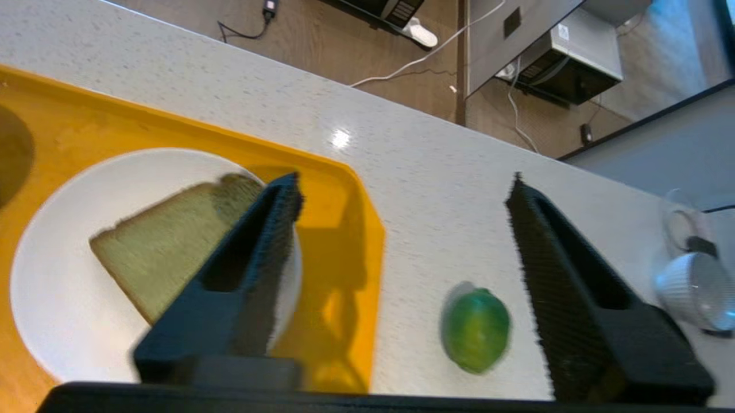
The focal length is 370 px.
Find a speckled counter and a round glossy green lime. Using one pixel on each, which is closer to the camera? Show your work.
Speckled counter: pixel (430, 189), depth ≈ 45.2 cm
Round glossy green lime: pixel (476, 329), depth ≈ 37.1 cm
Comparison: 37.1 < 45.2
Answer: round glossy green lime
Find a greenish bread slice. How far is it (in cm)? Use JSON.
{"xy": [167, 247], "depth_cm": 28.8}
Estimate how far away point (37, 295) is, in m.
0.26
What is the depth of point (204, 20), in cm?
128.4
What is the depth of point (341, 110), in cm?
42.7
